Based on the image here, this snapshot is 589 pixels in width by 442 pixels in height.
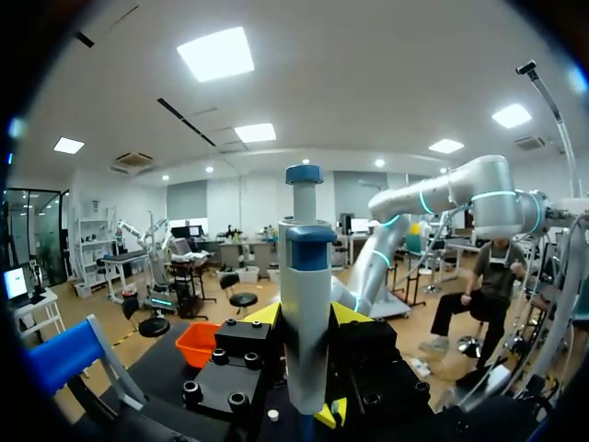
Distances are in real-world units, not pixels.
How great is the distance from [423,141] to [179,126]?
4237mm

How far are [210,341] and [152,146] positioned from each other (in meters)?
3.550

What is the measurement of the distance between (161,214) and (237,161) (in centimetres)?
345.6

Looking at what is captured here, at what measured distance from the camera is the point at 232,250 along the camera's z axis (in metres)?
3.759

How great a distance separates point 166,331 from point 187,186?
17.222 feet

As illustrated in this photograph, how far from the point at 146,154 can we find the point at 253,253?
312.4cm

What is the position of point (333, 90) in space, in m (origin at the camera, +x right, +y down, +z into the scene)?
(0.340, -1.604, 1.810)

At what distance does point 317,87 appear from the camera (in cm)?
176.5

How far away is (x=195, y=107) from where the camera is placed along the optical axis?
1783mm

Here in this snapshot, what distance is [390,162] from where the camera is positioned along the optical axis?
434.6 centimetres

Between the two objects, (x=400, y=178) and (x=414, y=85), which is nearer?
(x=414, y=85)

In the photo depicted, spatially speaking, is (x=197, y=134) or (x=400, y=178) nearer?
(x=197, y=134)

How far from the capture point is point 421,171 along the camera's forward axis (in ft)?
16.503

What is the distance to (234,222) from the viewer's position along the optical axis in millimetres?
5210

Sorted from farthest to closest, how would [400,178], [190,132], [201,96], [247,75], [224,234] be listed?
[400,178] → [224,234] → [190,132] → [201,96] → [247,75]

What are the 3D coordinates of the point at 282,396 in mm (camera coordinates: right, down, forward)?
(-54, 409, 350)

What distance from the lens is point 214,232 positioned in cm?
522.2

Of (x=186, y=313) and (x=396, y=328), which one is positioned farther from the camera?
(x=186, y=313)

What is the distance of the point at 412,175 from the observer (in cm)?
532.0

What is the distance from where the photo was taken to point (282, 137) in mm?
3187

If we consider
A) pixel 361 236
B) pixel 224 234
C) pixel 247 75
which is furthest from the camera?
pixel 361 236

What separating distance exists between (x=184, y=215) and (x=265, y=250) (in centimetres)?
342.7

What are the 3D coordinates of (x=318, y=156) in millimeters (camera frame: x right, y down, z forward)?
(319, -1593, 3979)
